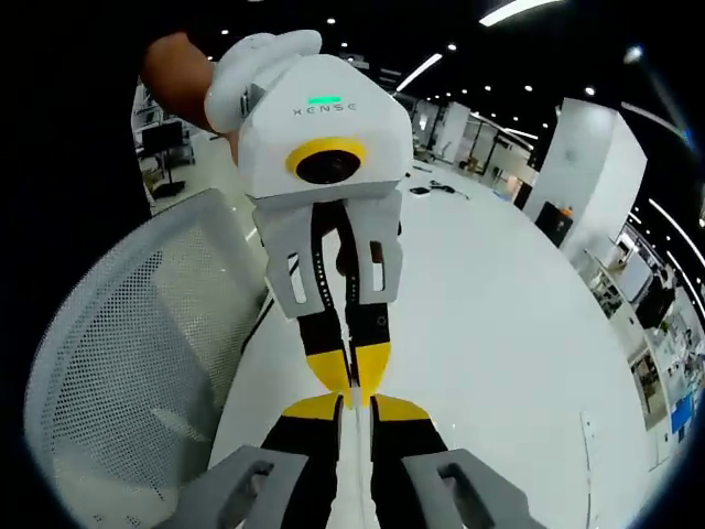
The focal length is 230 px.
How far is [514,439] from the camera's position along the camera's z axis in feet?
0.68

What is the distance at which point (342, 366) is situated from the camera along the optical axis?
0.476 feet

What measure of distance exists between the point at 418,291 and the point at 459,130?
6.58 m

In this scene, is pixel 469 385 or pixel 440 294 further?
pixel 440 294

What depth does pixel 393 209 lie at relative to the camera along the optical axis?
0.416 feet

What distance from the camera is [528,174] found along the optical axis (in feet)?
12.78

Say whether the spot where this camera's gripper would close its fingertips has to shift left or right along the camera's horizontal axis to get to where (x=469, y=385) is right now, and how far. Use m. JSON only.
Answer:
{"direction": "right", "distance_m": 0.148}

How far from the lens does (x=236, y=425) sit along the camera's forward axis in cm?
18.1

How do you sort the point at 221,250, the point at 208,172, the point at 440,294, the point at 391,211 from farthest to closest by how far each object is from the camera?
the point at 208,172
the point at 440,294
the point at 221,250
the point at 391,211

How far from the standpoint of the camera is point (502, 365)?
0.30m

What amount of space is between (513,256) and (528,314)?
286 millimetres

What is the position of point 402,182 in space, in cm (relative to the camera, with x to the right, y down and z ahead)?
(19.9, -40.8, 85.7)

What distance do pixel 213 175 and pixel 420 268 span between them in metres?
3.43

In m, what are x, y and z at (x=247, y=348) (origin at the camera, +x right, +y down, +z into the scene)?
(-0.124, 0.075, 0.248)

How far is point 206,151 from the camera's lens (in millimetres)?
3495

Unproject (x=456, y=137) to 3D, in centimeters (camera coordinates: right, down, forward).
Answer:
(276.5, -392.9, 487.4)

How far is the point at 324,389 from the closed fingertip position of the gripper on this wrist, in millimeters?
130

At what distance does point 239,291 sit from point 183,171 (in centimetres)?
394.6

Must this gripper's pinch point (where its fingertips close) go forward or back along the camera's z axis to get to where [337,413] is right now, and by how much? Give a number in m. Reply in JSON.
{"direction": "back", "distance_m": 0.038}

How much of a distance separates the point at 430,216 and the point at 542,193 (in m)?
2.47

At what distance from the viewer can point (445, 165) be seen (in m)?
5.04

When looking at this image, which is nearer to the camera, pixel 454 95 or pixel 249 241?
pixel 249 241

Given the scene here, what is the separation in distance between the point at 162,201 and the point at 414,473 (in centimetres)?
317.7

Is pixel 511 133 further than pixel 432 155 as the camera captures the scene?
No

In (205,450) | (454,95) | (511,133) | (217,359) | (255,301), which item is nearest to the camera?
(205,450)

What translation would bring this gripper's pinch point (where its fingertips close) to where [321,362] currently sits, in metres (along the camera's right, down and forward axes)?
(-0.032, -0.005, 0.017)

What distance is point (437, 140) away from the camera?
5.20 metres
